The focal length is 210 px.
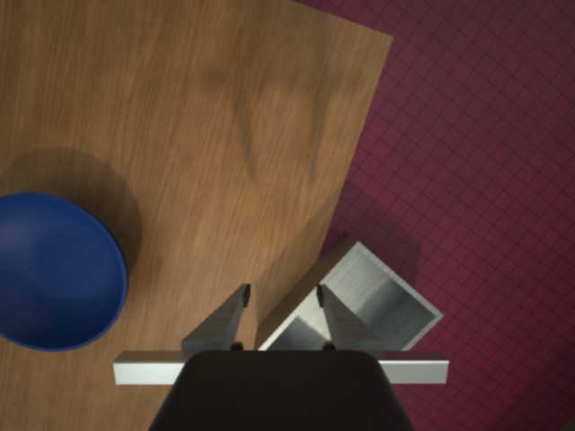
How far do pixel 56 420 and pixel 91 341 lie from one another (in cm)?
14.2

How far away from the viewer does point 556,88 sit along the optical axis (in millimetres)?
180

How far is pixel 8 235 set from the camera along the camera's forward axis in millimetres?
179

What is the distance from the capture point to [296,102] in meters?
0.179

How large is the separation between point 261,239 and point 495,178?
22.0 cm

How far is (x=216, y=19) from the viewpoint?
0.170 m

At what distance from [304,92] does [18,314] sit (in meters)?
0.316

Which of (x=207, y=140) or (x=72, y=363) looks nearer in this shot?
(x=207, y=140)

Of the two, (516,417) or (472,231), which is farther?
(516,417)

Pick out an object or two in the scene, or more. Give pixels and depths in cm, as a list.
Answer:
- bowl [57,273]: 19.4 cm
- tray [358,294]: 20.0 cm

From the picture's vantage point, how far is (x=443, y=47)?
0.175 metres

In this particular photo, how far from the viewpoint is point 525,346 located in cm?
21.3

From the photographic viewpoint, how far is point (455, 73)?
0.582ft

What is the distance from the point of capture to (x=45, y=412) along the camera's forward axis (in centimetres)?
21.8

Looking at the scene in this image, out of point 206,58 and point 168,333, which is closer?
point 206,58

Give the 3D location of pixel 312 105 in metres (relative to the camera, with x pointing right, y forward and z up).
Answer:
(0.021, 0.179, 0.094)

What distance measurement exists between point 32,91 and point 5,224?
0.115 m

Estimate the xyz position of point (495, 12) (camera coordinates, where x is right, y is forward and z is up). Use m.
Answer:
(0.170, 0.171, 0.167)
